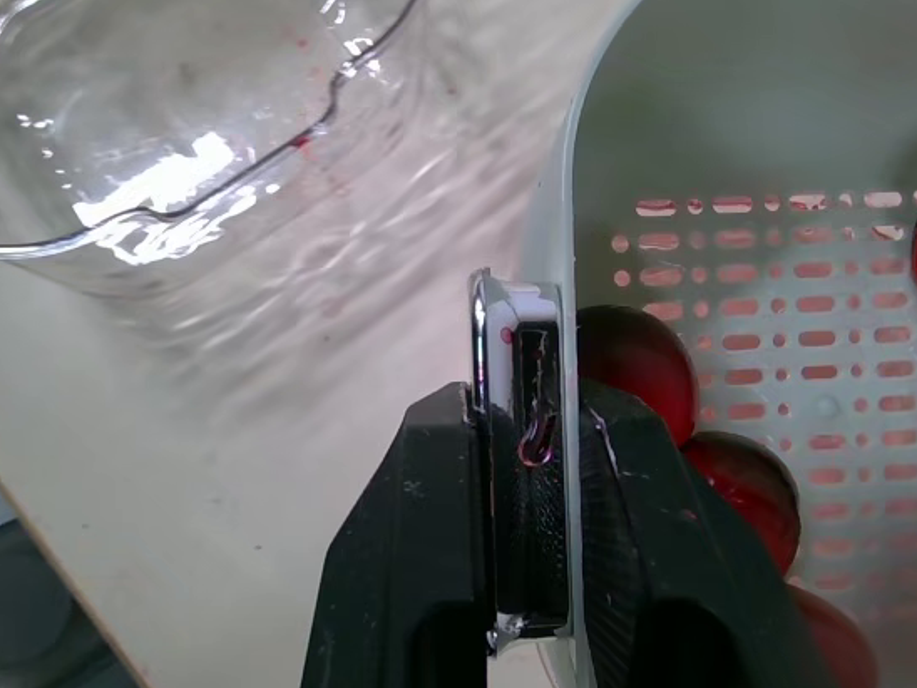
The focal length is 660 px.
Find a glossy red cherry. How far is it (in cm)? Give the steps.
Position in the image: (745, 472)
Edge pixels: (711, 433), (799, 538)
Span in the image = sqrt((799 - 711)**2 + (538 - 433)**2) = 137 px
Real span ~ 2.5 cm
Depth = focal length * real span / span in the image = 660 * 2.5 / 137 = 12.0 cm
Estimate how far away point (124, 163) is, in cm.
22.0
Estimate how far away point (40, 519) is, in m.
0.201
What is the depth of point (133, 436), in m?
0.207
